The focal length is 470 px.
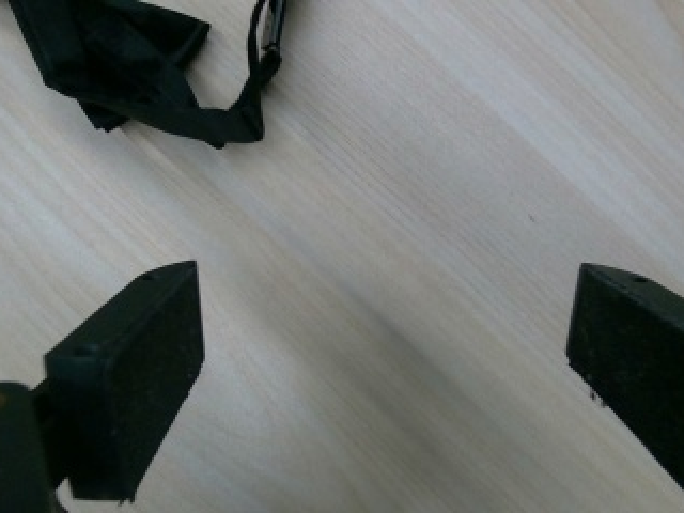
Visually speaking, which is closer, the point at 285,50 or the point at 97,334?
the point at 97,334

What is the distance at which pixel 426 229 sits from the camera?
152mm

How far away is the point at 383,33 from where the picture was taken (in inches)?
6.11

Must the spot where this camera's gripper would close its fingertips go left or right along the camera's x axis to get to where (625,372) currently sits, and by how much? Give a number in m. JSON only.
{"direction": "right", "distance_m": 0.041}

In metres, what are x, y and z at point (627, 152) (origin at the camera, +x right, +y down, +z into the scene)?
(0.095, -0.035, 0.154)

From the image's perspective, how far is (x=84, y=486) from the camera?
0.221ft

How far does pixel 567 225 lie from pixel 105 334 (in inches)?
5.50

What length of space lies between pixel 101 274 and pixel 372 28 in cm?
12.1

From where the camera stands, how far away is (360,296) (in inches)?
5.95

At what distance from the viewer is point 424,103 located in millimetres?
154

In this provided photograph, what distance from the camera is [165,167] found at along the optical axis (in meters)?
0.15

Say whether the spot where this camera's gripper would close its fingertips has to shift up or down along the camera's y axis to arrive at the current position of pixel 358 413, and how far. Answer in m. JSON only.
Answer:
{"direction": "down", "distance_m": 0.042}

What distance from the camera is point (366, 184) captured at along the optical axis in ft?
0.50

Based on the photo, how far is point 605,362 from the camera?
0.09 metres

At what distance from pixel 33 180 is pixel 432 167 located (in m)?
0.13

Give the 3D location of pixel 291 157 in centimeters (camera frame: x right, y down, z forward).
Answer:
(-1.7, -3.3, 15.3)

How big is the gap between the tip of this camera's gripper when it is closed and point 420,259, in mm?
43

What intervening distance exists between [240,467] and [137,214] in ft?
0.29

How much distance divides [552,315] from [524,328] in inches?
0.40

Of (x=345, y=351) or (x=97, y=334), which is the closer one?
(x=97, y=334)

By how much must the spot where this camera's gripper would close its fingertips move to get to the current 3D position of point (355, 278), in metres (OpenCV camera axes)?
(-0.005, -0.001, 0.039)

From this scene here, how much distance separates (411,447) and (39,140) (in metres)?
0.16

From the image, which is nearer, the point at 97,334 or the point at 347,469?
the point at 97,334

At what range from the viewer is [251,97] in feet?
0.48

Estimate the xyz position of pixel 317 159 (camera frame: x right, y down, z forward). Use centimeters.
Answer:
(-0.8, -3.2, 15.3)
